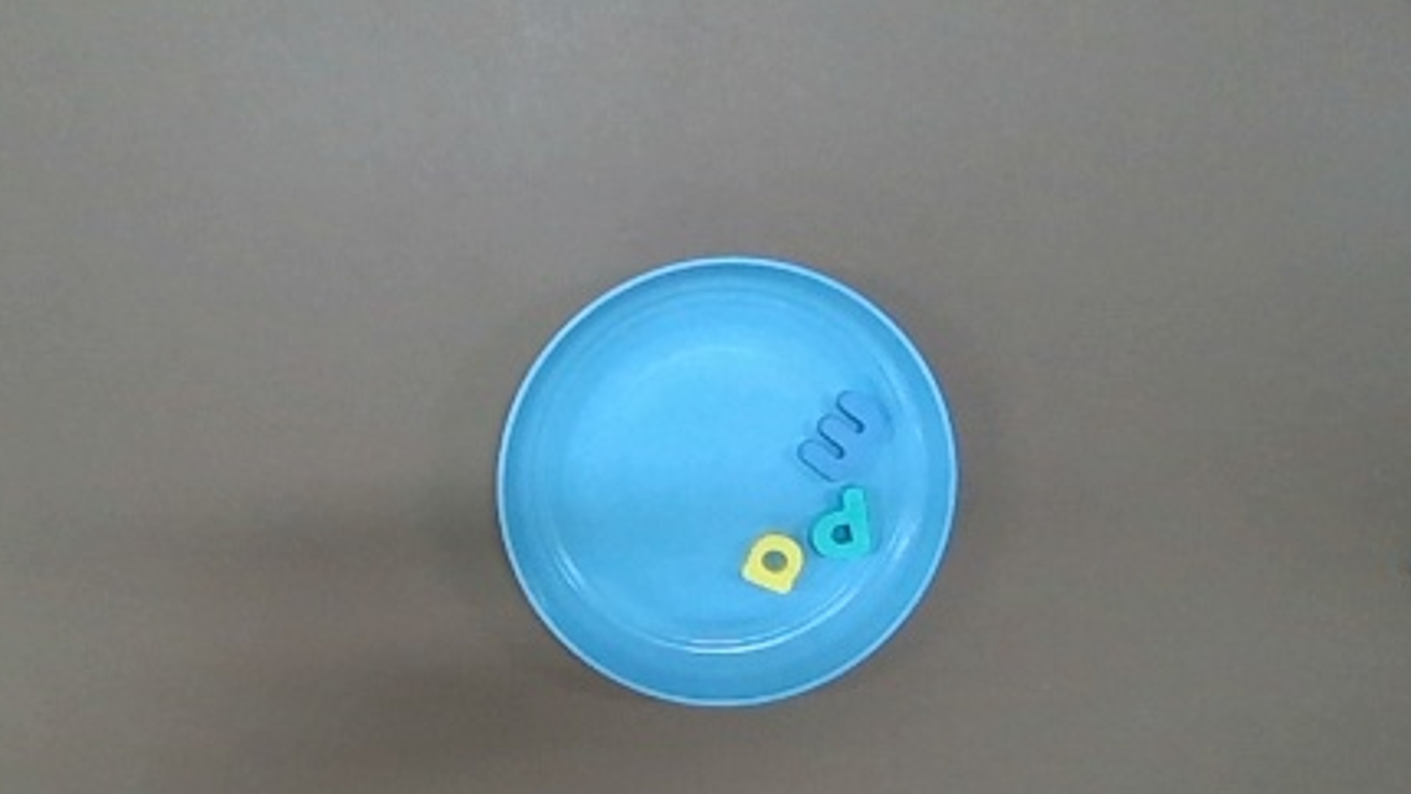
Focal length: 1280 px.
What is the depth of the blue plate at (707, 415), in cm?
55.0
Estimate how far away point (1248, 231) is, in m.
0.551
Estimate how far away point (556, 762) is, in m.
0.593
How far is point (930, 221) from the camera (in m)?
0.551
